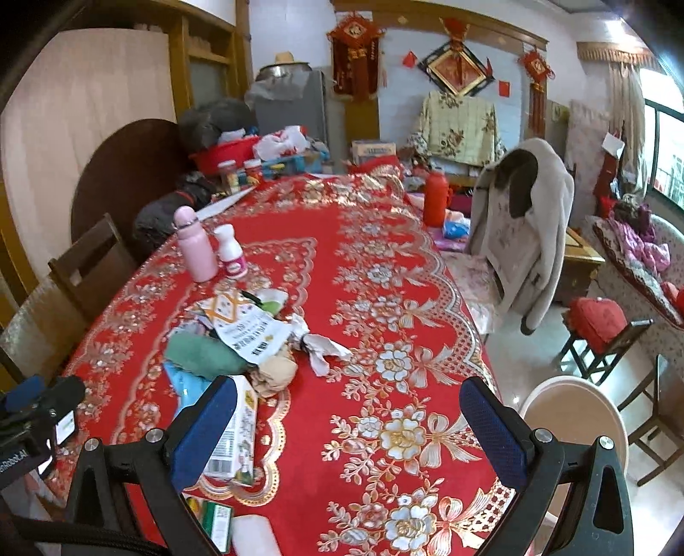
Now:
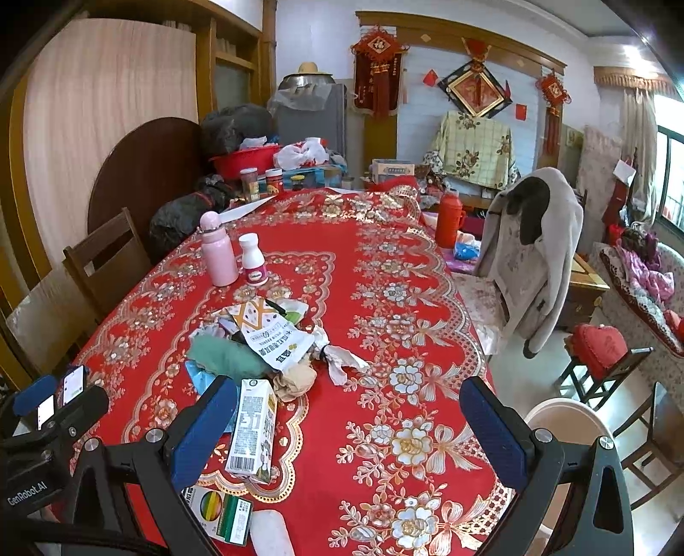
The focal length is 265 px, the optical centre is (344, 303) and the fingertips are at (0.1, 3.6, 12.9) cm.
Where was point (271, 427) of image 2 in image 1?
[251, 425]
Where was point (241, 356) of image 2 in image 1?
[216, 352]
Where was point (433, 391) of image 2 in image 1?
[424, 377]
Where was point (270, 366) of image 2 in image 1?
[246, 361]
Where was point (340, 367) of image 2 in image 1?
[322, 357]
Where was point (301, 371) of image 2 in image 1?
[278, 364]
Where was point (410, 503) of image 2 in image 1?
[404, 501]
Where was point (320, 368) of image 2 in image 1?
[301, 359]
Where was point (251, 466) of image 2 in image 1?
[228, 469]
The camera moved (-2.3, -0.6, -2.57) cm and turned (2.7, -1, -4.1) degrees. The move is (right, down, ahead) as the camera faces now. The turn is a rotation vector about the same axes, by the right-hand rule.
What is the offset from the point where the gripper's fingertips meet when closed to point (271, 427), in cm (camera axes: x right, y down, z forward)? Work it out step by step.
Same point in image 1: (251, 425)
Lens distortion: too large to triangulate
Estimated depth ≈ 28.0 cm
Right of the camera ≈ -8.6 cm
Down from the camera ≈ 14.6 cm
Offset = (right, down, depth) − fingertips = (-8.6, 14.6, 28.0) − (0.1, 3.6, 12.9) = (-8.7, 11.0, 15.1) cm
Would the fingertips close on that exact spot? no
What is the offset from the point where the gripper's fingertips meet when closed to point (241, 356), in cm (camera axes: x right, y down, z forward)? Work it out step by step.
Same point in image 1: (216, 352)
Lens distortion: too large to triangulate
Estimated depth ≈ 32.5 cm
Right of the camera ≈ -13.5 cm
Down from the camera ≈ 6.9 cm
Offset = (right, down, depth) − fingertips = (-13.5, 6.9, 32.5) − (0.1, 3.6, 12.9) = (-13.6, 3.3, 19.6) cm
Would the fingertips close on that exact spot? no
